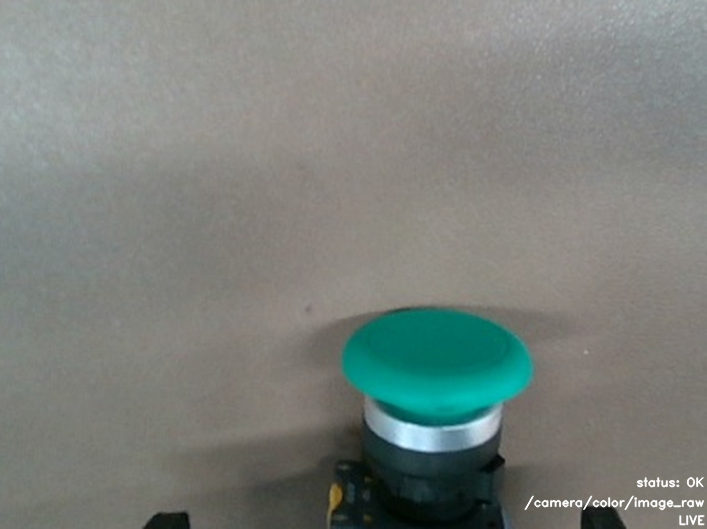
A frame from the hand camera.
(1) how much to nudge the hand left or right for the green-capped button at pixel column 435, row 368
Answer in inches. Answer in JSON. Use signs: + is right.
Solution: {"right_in": 0.4}
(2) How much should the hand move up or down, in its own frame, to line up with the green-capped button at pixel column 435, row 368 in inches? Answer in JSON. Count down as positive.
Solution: {"down_in": -1.8}
